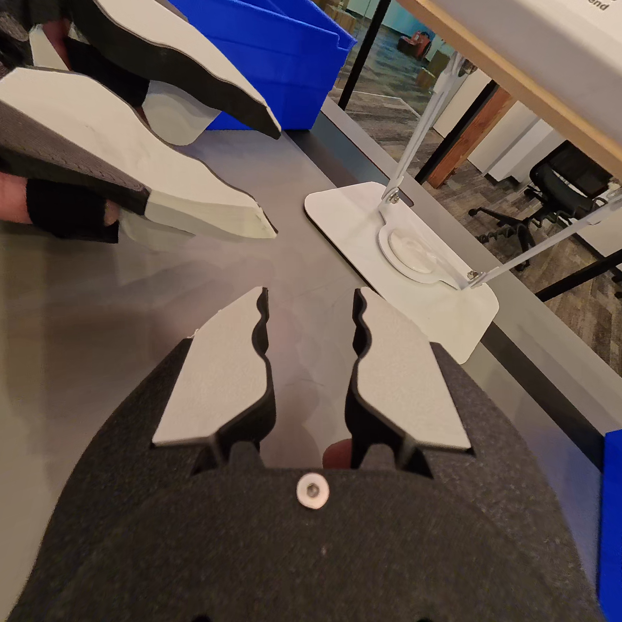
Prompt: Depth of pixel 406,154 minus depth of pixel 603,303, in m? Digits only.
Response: -2.272

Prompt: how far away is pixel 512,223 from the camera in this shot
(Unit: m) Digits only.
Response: 2.180

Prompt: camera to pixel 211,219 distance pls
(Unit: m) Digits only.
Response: 0.105

